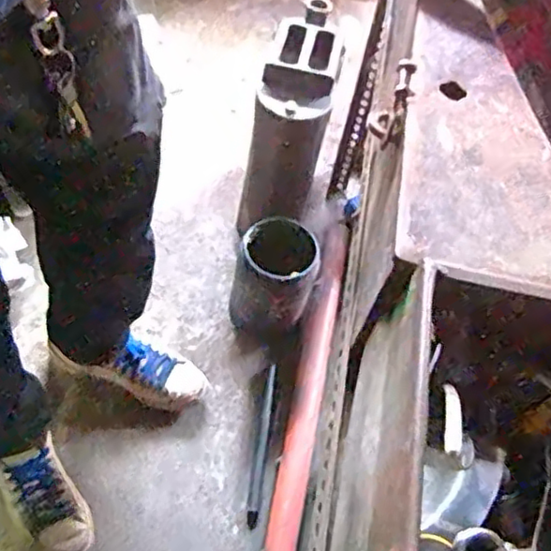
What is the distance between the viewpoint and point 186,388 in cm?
108.1

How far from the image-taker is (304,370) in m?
1.161

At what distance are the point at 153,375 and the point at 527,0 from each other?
35.51 inches

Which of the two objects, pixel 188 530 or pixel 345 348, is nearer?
pixel 345 348

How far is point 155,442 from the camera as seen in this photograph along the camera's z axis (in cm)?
108.7

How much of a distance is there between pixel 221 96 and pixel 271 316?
737 millimetres

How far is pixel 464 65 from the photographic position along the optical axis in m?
0.633

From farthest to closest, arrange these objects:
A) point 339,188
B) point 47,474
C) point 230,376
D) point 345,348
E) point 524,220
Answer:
1. point 339,188
2. point 230,376
3. point 47,474
4. point 345,348
5. point 524,220

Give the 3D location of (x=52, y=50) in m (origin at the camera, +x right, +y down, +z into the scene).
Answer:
(-0.188, -0.185, 0.543)

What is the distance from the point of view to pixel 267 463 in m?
1.067

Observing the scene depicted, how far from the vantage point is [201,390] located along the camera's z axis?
3.624ft

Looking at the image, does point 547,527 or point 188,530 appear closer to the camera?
point 547,527

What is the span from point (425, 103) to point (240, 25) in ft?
4.181

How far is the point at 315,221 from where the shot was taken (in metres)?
1.417

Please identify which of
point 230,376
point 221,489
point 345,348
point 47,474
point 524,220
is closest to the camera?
point 524,220

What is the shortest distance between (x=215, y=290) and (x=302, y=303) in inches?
6.76

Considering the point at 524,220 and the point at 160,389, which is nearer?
the point at 524,220

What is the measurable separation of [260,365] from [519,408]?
2.377ft

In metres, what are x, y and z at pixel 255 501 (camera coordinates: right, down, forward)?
(-0.034, 0.374, 1.017)

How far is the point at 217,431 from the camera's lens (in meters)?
1.078

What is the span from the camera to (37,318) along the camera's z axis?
1131mm

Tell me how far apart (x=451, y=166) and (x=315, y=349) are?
0.662m

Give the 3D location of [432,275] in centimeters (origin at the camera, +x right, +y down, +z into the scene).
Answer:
(10.6, 0.3, 46.0)
